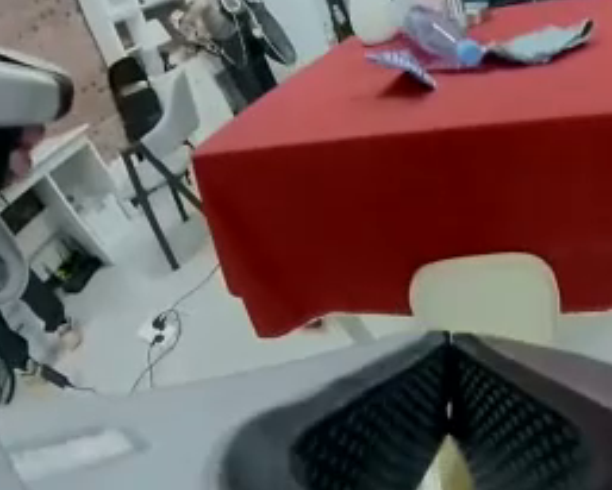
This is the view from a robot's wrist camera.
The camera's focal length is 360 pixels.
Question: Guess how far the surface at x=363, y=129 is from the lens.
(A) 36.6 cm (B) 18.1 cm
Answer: (A)

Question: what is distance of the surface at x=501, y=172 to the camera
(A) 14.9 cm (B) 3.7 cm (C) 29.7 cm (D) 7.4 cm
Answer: (C)

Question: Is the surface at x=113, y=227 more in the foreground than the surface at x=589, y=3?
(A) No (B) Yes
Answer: (A)

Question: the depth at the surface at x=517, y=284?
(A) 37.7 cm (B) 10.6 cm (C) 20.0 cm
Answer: (A)

